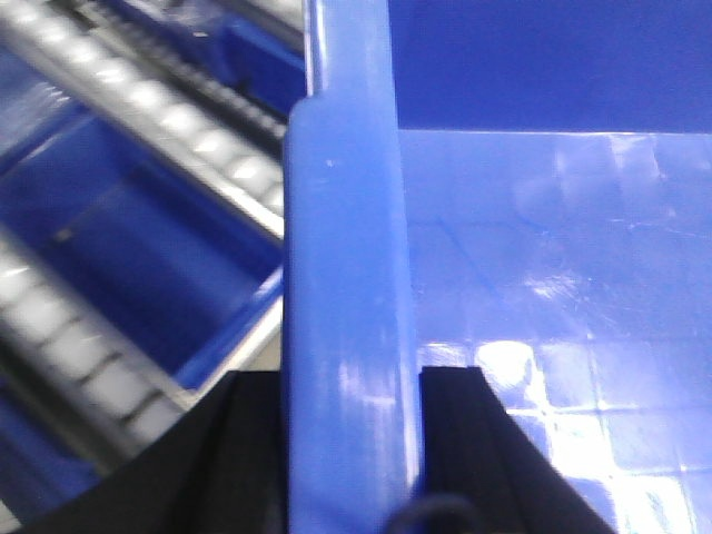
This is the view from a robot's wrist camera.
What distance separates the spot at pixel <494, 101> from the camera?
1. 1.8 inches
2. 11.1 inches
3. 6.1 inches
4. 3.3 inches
2
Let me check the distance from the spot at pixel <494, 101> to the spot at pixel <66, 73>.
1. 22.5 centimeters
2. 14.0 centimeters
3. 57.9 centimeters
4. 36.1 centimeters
4
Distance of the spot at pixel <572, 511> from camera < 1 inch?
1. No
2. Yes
1
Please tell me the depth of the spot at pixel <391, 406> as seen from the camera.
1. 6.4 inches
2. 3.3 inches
2
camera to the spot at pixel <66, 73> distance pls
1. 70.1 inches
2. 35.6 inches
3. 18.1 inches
3
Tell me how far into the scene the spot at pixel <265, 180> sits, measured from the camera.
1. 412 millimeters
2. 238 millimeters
1
